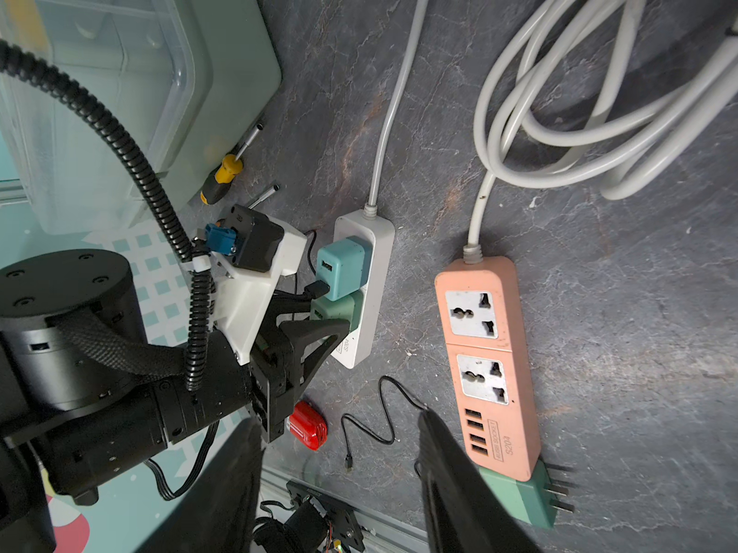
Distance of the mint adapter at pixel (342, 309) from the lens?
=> 288 mm
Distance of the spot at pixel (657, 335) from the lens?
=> 204 mm
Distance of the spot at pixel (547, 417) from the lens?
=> 261 mm
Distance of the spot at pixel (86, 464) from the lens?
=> 160 mm
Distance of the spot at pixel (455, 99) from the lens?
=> 228 mm
